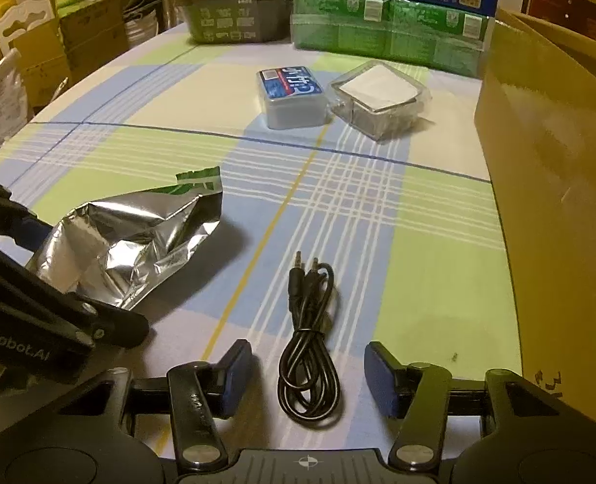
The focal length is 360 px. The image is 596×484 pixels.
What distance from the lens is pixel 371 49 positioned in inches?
17.52

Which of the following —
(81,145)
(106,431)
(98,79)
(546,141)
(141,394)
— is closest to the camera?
(106,431)

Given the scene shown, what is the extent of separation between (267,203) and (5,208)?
169mm

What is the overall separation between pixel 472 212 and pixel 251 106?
0.23m

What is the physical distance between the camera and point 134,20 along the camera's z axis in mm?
1167

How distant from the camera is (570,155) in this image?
129 mm

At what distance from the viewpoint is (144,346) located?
0.17 m

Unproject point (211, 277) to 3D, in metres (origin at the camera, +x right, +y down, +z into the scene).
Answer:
(-0.049, 0.020, 0.203)

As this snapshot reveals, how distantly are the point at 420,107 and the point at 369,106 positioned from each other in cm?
5.2

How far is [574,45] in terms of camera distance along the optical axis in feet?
0.75

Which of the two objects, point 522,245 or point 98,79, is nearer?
point 522,245

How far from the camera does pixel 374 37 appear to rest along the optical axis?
1.407 ft

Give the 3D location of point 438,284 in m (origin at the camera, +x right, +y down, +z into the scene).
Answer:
(0.080, 0.024, 0.197)

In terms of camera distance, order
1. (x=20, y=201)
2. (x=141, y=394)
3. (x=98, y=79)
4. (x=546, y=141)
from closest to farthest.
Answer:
(x=141, y=394) < (x=546, y=141) < (x=20, y=201) < (x=98, y=79)

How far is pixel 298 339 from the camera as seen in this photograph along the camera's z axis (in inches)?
6.13

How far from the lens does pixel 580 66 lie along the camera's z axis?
0.11 m

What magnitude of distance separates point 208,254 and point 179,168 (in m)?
0.10

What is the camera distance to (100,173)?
283mm

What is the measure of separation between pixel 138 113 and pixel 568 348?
420mm

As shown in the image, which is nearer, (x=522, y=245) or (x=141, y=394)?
(x=141, y=394)

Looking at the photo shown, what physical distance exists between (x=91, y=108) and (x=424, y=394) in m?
0.47

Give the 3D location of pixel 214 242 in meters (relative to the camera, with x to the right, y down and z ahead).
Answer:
(-0.052, 0.000, 0.223)

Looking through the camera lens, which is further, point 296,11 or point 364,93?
point 296,11
